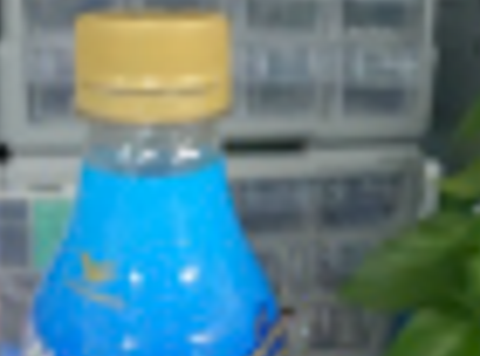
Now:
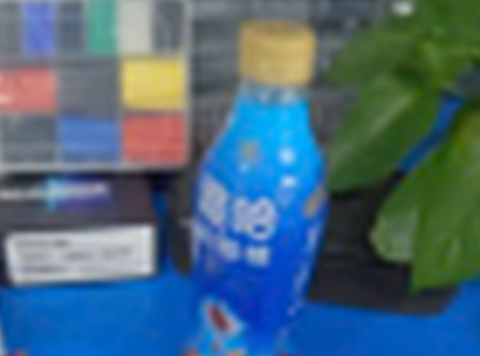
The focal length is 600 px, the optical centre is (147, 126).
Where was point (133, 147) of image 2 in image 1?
out of view
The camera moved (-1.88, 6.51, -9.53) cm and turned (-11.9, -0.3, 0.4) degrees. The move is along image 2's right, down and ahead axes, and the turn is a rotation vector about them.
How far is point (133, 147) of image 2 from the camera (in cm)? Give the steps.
In image 1: out of view, so can't triangulate
Depth by eye ≈ 44.7 cm
